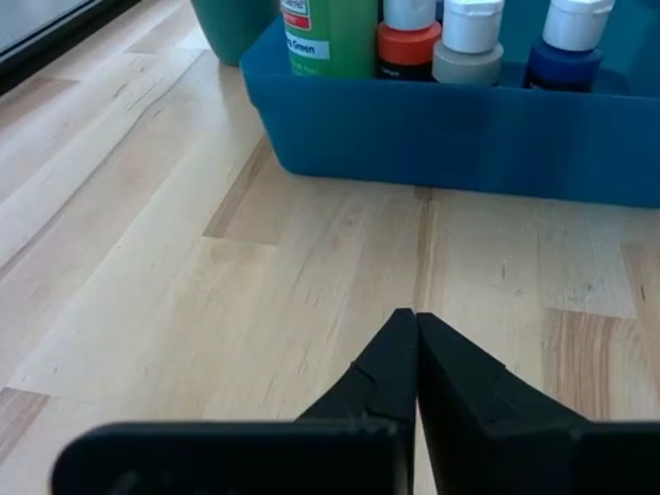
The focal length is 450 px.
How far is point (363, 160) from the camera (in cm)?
25.4
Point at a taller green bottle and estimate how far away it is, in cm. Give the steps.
Location: (326, 35)
Endpoints: (286, 39), (374, 39)
Size in pixels = 374 - 286 = 88 px
Actual size ≈ 4.5 cm
Depth = focal length * actual size / size in pixels = 450 * 4.5 / 88 = 23.0 cm
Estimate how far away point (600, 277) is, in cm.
21.7
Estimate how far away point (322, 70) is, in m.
0.226
